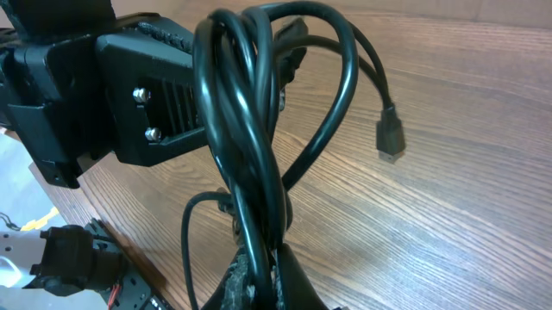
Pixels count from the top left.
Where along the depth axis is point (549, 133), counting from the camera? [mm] About 399 millimetres
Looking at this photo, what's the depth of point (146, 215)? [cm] About 57.4 centimetres
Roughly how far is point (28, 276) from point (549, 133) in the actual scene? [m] About 0.738 metres
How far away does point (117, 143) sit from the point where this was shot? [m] About 0.143 metres
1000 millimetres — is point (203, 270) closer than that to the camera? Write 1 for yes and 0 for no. 1
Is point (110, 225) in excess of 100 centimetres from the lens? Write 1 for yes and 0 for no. 0
